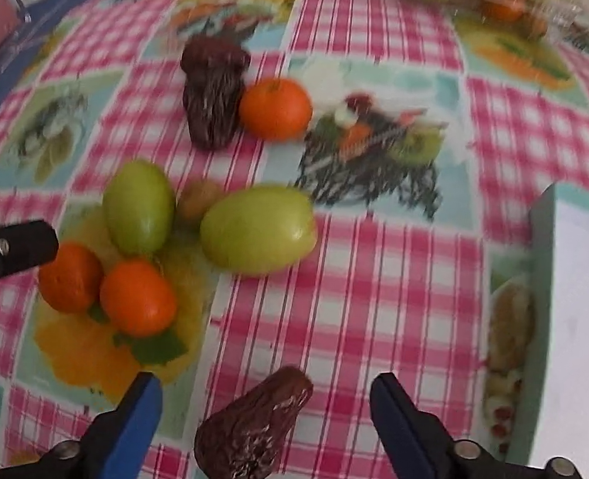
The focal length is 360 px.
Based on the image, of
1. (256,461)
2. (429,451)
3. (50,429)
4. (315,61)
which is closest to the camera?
(429,451)

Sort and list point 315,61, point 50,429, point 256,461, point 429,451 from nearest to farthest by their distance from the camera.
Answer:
1. point 429,451
2. point 256,461
3. point 50,429
4. point 315,61

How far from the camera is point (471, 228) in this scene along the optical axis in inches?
6.79

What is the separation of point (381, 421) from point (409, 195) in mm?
120

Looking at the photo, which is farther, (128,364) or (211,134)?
(211,134)

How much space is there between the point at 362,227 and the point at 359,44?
0.145 metres

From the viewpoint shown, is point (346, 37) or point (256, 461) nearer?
point (256, 461)

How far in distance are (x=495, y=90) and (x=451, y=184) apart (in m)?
0.095

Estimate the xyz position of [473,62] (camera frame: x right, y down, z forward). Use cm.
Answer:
(13.2, -13.3, 21.9)

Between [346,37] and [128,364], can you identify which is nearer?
[128,364]

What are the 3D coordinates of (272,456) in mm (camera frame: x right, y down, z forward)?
(-7, 81, 118)

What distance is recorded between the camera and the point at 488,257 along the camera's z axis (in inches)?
6.51

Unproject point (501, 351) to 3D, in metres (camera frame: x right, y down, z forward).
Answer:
(0.101, 0.050, 0.146)

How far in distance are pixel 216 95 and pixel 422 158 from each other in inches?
4.70

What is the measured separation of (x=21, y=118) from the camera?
0.246 meters

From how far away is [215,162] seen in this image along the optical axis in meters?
0.199

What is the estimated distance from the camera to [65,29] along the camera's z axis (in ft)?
0.994

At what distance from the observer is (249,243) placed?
14.3cm

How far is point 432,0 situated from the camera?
25.6 cm

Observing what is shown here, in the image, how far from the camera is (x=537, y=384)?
0.383ft

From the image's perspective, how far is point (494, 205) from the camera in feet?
0.583

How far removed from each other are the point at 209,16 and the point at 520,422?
35.1cm

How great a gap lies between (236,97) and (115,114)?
3.94 inches
